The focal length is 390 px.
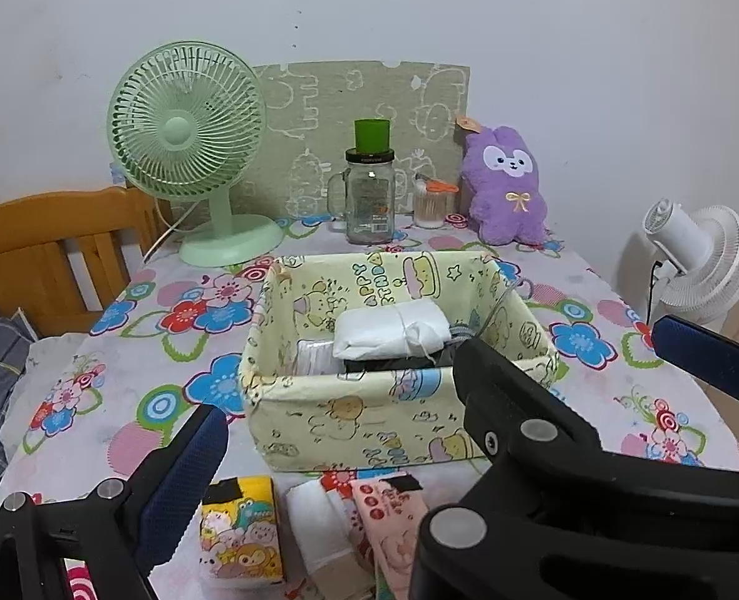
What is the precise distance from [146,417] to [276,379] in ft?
0.607

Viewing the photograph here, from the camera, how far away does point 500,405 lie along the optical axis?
0.080 meters

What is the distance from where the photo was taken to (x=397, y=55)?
21.91 inches

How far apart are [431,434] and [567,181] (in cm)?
67.4

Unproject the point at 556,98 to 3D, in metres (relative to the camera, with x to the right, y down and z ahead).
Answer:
(0.357, -0.388, 0.602)

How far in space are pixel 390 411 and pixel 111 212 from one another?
26.90 inches

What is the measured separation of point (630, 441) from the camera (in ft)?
0.849

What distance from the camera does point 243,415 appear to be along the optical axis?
30.3cm

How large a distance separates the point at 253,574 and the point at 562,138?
806 millimetres

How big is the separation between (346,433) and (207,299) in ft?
1.016

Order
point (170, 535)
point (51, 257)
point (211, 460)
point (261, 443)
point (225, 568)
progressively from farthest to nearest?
point (51, 257)
point (261, 443)
point (225, 568)
point (211, 460)
point (170, 535)

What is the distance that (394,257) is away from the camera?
333 mm

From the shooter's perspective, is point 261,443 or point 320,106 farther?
point 320,106

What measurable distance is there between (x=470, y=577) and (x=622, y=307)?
0.513 m

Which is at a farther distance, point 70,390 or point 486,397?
point 70,390

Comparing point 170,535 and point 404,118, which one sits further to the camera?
point 404,118

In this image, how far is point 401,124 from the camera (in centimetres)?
62.5

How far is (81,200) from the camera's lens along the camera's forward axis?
587mm

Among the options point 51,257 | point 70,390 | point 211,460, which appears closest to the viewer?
point 211,460

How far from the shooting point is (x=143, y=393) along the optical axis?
1.039 ft

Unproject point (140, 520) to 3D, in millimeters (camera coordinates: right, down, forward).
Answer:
(-50, 48, 63)

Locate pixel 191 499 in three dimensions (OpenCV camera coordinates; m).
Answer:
(-0.047, 0.053, 0.084)

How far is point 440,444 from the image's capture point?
0.799 feet
